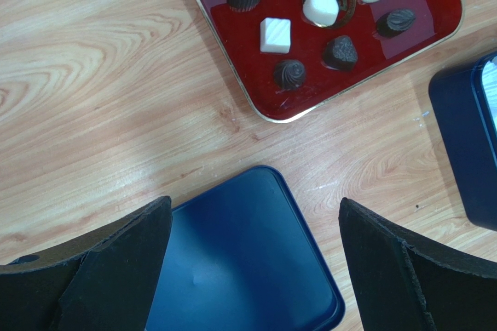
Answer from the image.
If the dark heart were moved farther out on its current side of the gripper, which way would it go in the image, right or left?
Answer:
right
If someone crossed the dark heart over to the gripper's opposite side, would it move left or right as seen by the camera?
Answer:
left
